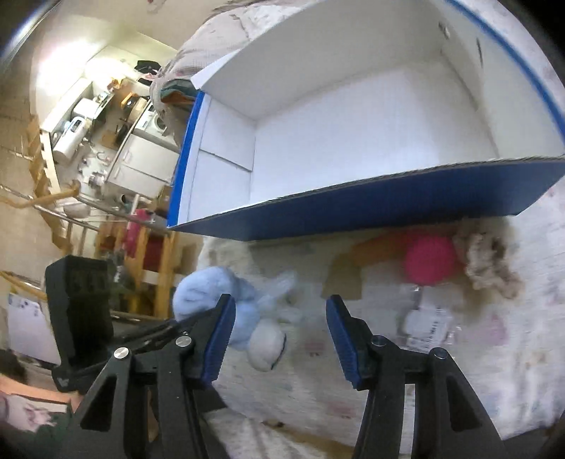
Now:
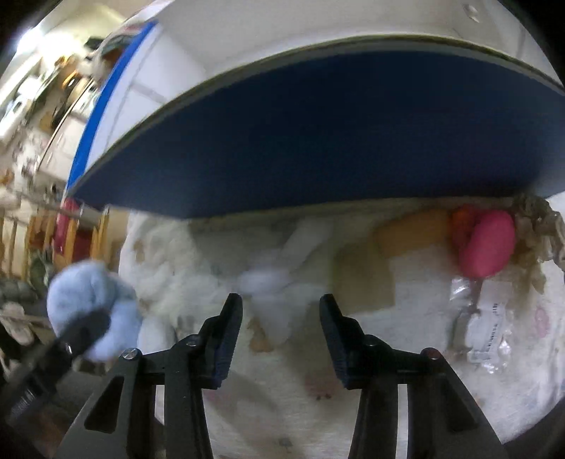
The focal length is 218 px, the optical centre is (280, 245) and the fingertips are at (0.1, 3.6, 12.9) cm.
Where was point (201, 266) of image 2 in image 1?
[253, 269]
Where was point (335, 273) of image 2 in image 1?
[328, 276]
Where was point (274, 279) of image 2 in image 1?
[295, 278]
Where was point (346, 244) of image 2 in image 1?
[336, 257]
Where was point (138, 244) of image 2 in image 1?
[212, 253]
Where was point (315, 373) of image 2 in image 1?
[311, 337]
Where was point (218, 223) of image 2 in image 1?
[264, 242]
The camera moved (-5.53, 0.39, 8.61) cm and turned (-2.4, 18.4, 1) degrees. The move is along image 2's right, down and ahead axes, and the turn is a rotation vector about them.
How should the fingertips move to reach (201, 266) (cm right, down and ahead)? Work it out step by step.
Same point in image 1: (253, 269)
Lens distortion: too large to triangulate
Depth: about 17.1 cm
Right of the camera: about -6.6 cm
Down from the camera: about 1.8 cm
From the fingertips = (right, down, depth) - fingertips = (-6.6, 1.8, 17.1) - (0.1, 3.6, 12.9) = (-6.7, -1.8, 4.2) cm
Would closing now pinch that exact spot? no
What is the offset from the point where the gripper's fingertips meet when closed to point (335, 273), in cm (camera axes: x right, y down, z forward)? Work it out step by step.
Same point in image 1: (328, 276)
Lens distortion: small
Without the rotation = (328, 276) rotated by (2.4, -18.4, -1) degrees = (258, 266)
Parallax in x = 258 - 335 = -77 px
Pixels from centre = 258 - 280 = -22 px
Depth = (focal length * move right - pixels from centre * move ahead) / parallax = (218 * (-5.53) - (-22) * 8.61) / (-77) = (-1205.54 - (-189.42)) / (-77) = -1016.12 / (-77) = 13.2 cm
Right of the camera = (x - centre x) * depth / focal length = (335 - 280) * 13.2 / 218 = 3.3 cm
Down from the camera = (y - centre y) * depth / focal length = (273 - 245) * 13.2 / 218 = 1.7 cm
From the fingertips = (right, down, depth) - fingertips = (3.3, 1.7, 13.2) - (0.1, 3.6, 12.9) = (3.2, -1.9, 0.3) cm
Would closing now pinch that exact spot? maybe
